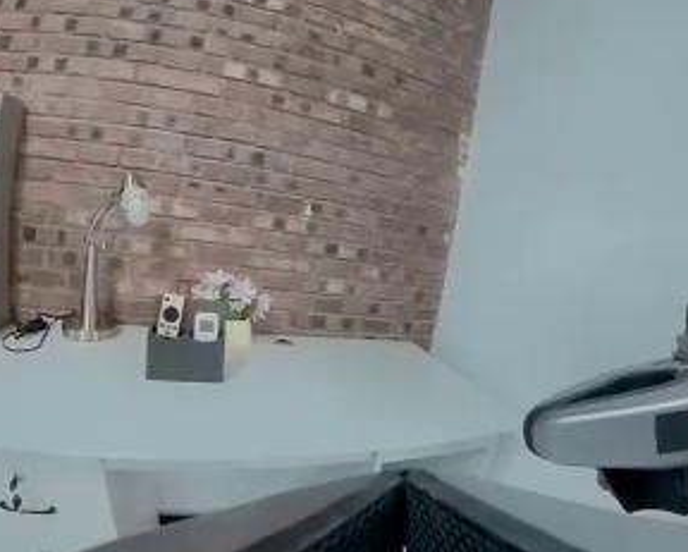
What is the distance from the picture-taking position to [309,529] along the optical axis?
0.212 feet

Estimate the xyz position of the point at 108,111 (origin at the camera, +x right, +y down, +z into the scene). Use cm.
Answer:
(-65.7, -45.5, 89.3)

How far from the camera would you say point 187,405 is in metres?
0.650

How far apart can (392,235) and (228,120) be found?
0.623 m

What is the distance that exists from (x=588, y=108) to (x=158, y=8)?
1244 millimetres

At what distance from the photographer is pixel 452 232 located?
1.276m

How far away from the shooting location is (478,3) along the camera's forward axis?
115.3 cm

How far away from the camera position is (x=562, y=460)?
0.436 ft

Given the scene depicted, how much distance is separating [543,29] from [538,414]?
1331mm

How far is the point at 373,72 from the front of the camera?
3.586 ft

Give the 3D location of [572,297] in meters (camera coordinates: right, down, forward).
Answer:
(0.602, 0.052, 0.837)

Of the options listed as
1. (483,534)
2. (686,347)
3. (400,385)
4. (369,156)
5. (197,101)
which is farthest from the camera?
(369,156)

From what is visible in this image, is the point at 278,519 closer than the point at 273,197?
Yes

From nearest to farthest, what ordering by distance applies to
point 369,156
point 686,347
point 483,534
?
point 483,534 < point 686,347 < point 369,156

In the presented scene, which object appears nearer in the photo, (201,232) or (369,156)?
(201,232)

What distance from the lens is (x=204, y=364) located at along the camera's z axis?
742 mm

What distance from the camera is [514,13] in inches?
42.15

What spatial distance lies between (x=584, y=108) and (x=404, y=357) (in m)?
0.926

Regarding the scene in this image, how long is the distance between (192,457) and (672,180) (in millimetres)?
1115

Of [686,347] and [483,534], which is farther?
[686,347]

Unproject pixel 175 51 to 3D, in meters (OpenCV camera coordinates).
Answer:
(-0.488, -0.632, 0.915)

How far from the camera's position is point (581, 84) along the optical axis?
0.844 meters

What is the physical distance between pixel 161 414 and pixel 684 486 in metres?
0.718
